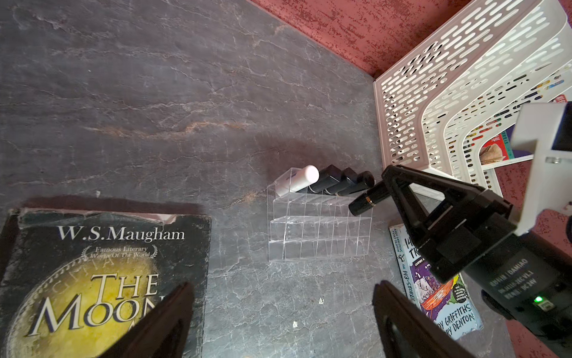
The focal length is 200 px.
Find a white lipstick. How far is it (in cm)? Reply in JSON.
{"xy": [301, 180], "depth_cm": 21.0}
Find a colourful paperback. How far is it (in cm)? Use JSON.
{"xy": [439, 294], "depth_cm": 36.9}
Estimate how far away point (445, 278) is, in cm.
15.7
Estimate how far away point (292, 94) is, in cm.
36.3
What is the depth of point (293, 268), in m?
0.273
